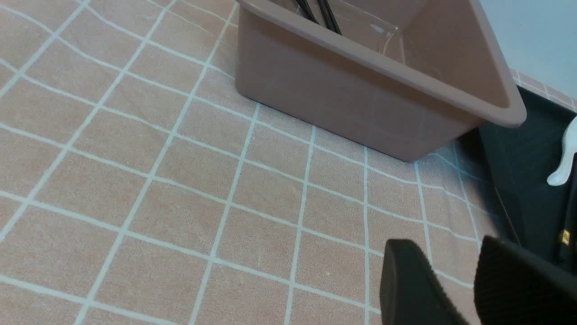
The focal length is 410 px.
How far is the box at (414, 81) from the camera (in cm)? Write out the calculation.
Actual span ≈ 20.7 cm
Opposite edges: (235, 81), (513, 81)
Span in pixels = 513 - 235 = 278 px
Distance from the camera = focal length × actual span / span in pixels = 410 × 20.7 / 278 = 30.5 cm
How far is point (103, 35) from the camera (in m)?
0.29
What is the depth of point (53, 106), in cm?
23.9
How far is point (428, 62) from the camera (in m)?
0.41
